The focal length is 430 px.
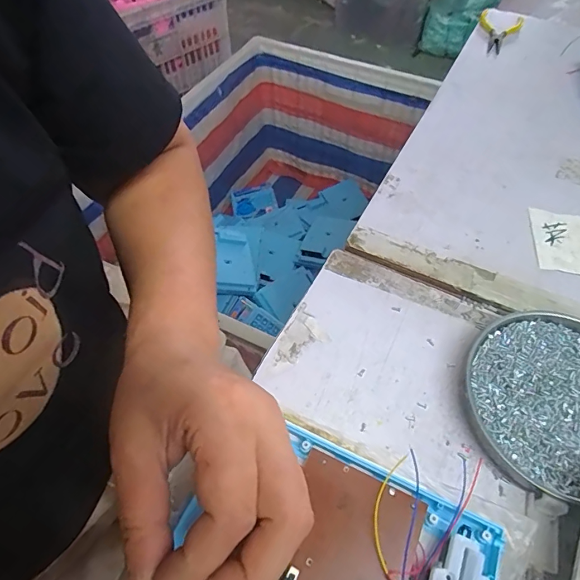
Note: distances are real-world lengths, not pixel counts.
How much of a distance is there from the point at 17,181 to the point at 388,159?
3.839 feet

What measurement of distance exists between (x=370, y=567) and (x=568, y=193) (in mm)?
409

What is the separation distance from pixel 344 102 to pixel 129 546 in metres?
1.187

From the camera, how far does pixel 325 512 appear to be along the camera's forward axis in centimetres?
24.1

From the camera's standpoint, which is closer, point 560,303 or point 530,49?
point 560,303

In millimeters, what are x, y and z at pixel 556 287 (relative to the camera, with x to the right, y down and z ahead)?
(232, -3, 360)

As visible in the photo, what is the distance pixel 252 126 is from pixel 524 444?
127.6cm

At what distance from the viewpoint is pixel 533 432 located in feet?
0.952

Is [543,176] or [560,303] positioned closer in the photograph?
[560,303]

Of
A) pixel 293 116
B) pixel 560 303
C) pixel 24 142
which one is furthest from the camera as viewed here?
pixel 293 116

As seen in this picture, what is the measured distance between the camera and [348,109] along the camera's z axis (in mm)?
1168

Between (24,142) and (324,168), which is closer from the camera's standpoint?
(24,142)

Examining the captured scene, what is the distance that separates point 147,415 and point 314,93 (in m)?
1.178

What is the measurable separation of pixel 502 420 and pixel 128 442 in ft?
0.804

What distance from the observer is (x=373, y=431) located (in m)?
0.304

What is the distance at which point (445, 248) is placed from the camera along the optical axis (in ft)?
1.272

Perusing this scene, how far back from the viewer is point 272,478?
17.0cm

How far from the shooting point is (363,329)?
352 millimetres

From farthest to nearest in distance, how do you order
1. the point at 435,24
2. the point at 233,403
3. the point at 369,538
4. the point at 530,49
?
the point at 435,24 → the point at 530,49 → the point at 369,538 → the point at 233,403

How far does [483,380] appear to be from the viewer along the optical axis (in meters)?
0.313

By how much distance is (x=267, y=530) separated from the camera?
163 mm

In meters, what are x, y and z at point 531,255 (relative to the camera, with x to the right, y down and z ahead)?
(0.223, -0.032, 0.383)

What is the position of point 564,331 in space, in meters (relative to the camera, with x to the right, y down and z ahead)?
(0.217, 0.033, 0.327)
